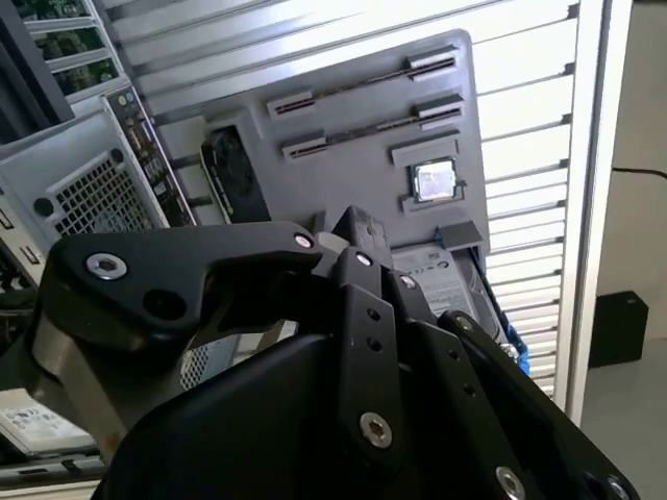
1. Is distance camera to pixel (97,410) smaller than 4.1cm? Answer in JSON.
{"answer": false}
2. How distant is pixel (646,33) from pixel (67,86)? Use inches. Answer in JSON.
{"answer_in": 50.1}
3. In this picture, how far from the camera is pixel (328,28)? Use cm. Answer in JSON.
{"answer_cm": 30.8}
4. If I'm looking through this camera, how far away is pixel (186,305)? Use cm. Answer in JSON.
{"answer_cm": 7.2}
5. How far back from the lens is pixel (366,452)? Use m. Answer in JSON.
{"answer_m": 0.060}
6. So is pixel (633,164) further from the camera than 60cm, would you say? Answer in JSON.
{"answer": true}
